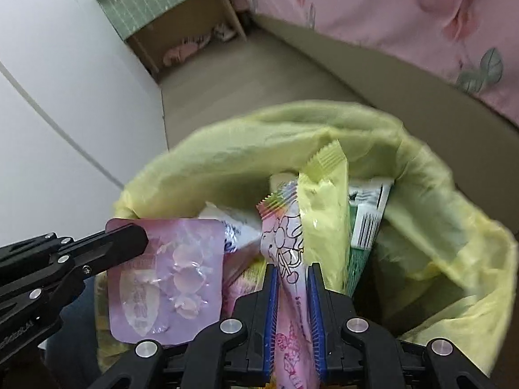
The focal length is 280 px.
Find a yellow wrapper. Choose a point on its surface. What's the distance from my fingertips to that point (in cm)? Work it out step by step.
Where the fingertips would meet: pixel (293, 281), depth ≈ 12.9 cm
Yellow wrapper: pixel (324, 177), depth ≈ 13.9 cm
Forward = object depth - fingertip depth = 13.9 - 12.9 = 1.0 cm
Right of the fingertips ≈ 1.6 cm
Down from the fingertips ≈ -5.0 cm
Total distance = √(forward² + right² + down²) = √(1.0² + 1.6² + (-5.0)²) = 5.3 cm
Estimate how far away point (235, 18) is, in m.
1.241
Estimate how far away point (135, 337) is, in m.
0.125
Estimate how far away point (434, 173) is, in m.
0.116
